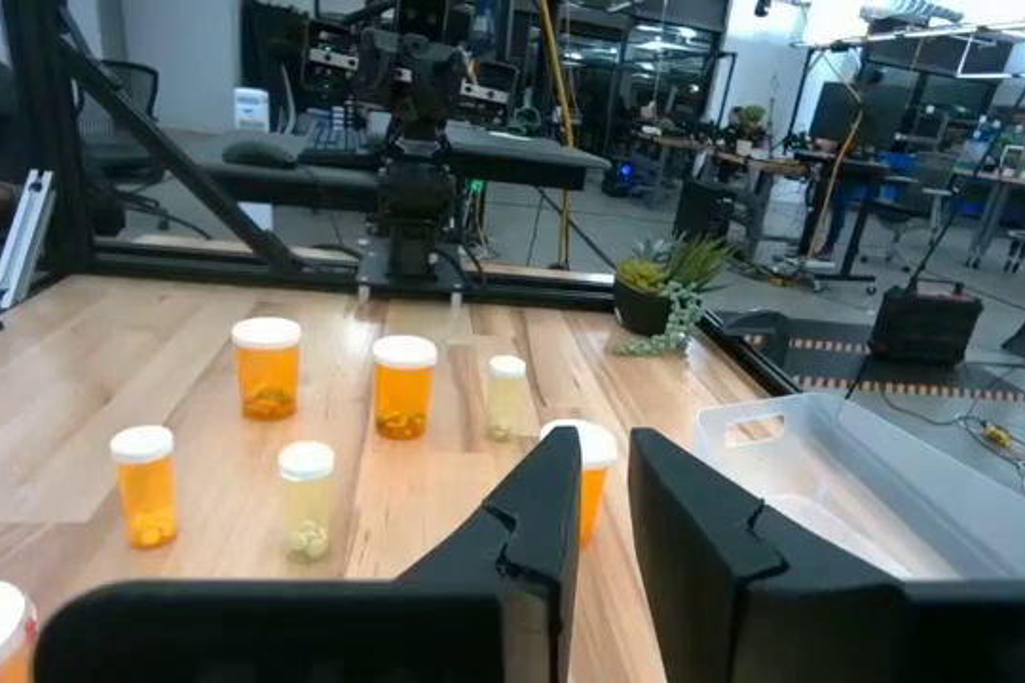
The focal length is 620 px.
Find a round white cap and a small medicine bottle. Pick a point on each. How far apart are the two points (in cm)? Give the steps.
Round white cap: at (401, 351), depth ≈ 44.1 cm
Small medicine bottle: at (507, 369), depth ≈ 45.3 cm
Offset in the image plane ≈ 7.6 cm
Depth offset = 45.3 - 44.1 = 1.2 cm
Distance = sqrt(offset in the image plane^2 + depth offset^2) = sqrt(7.6^2 + 1.2^2) = 7.7 cm
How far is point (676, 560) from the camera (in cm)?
7.8
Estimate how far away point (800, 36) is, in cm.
485.4
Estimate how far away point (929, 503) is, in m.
0.404
